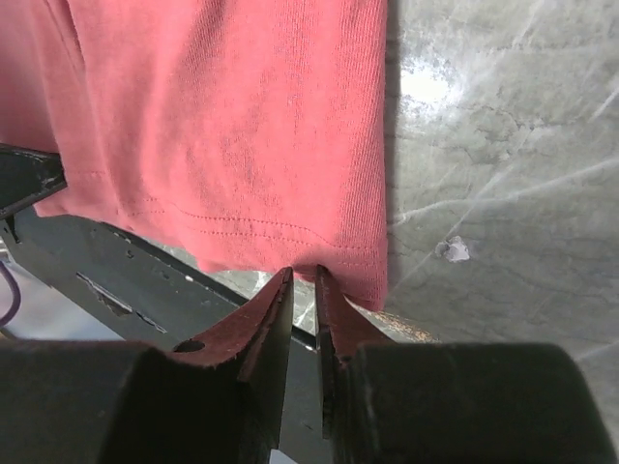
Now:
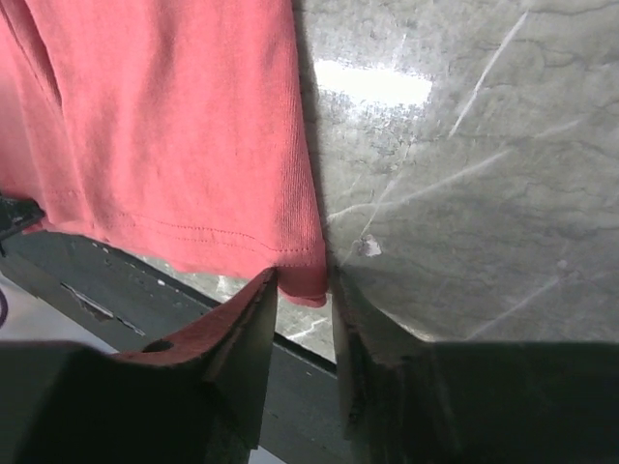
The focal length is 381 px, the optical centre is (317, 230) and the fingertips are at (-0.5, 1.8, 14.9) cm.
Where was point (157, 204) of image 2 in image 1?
[183, 190]
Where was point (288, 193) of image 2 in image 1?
[357, 182]
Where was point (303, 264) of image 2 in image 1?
[364, 264]
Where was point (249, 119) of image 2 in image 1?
[316, 91]
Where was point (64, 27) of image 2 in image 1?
out of view
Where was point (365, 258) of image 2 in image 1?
[446, 263]
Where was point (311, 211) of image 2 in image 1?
[380, 204]
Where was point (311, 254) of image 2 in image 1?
[375, 254]
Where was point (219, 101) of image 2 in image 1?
[279, 68]
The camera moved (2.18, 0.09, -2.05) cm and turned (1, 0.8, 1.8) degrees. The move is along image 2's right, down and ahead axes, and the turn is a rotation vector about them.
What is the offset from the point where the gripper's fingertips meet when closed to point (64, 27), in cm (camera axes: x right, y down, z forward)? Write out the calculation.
Same point in image 1: out of view, so can't triangulate
Depth by eye ≈ 16.1 cm
Right of the camera ≈ -10.8 cm
Down from the camera ≈ -8.7 cm
Offset = (right, down, depth) - fingertips = (-10.8, -8.7, 16.1) - (-0.5, 1.8, 14.9) = (-10.3, -10.5, 1.2) cm
Would the fingertips close on that exact spot? no
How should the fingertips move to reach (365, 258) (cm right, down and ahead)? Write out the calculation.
Same point in image 1: (446, 263)
Lens distortion: small
With the camera's turn undone = (446, 263) rotated by (-1, -0.8, -1.8) degrees = (441, 266)
Shift in x = 441 - 365 = 76 px
Pixels from centre = 441 - 317 = 124 px
Depth = (focal length · move right - pixels from centre · move ahead) / shift = (381 · 2.18 - 124 · (-2.05)) / 76 = (830.58 - (-254.2)) / 76 = 1084.78 / 76 = 14.3 cm
Right of the camera = (x - centre x) · depth / focal length = (365 - 317) · 14.3 / 381 = 1.8 cm
Down from the camera = (y - centre y) · depth / focal length = (258 - 230) · 14.3 / 381 = 1.1 cm
Offset = (right, down, depth) - fingertips = (1.8, 1.1, 14.3) - (-0.5, 1.8, 14.9) = (2.3, -0.7, -0.6) cm
Would the fingertips close on that exact spot? maybe
